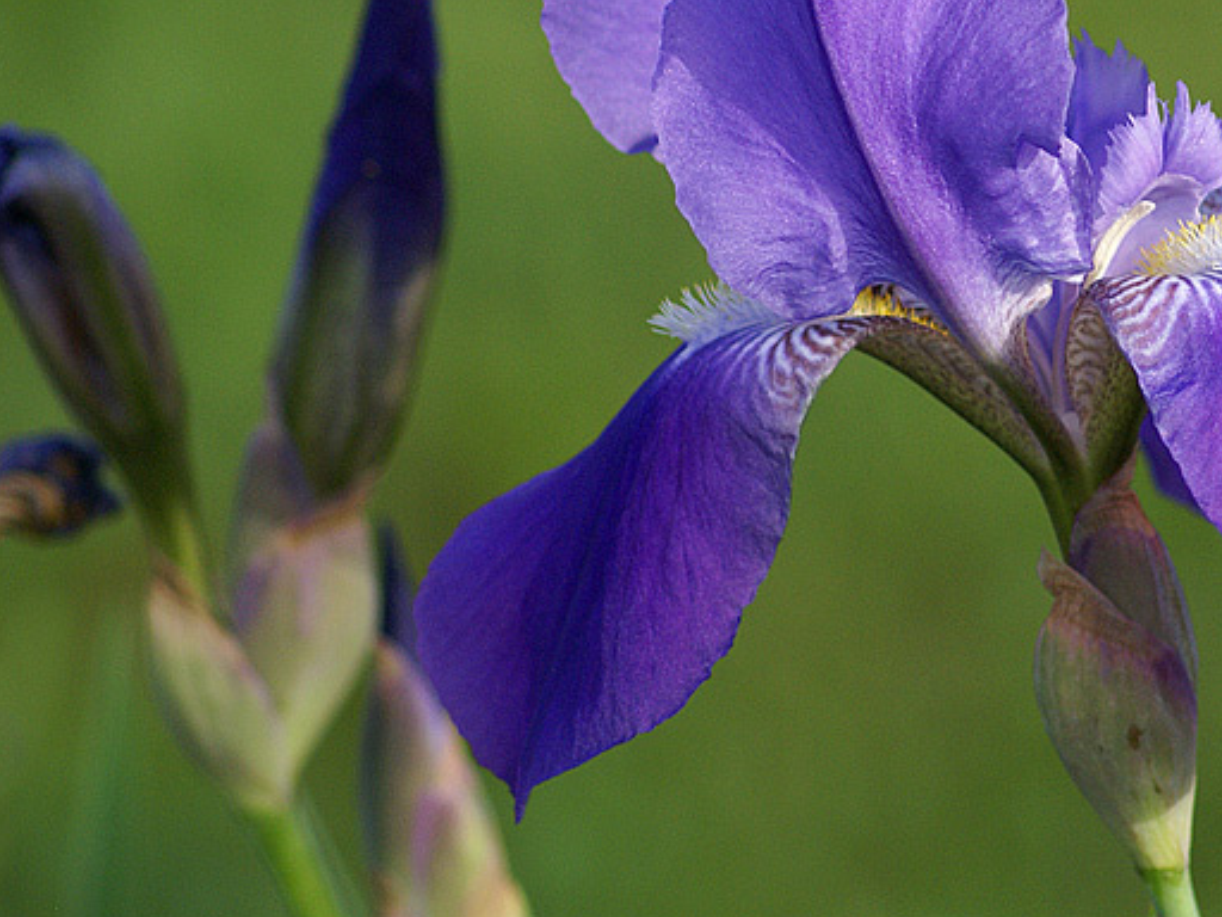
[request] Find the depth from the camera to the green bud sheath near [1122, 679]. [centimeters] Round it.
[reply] 31 centimeters.
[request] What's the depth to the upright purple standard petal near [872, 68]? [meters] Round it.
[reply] 0.31 meters.
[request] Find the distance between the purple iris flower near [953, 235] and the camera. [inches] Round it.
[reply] 12 inches.
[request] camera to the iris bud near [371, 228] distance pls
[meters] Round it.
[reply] 0.38 meters.
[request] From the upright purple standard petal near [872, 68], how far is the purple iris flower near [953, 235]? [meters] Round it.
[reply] 0.02 meters.
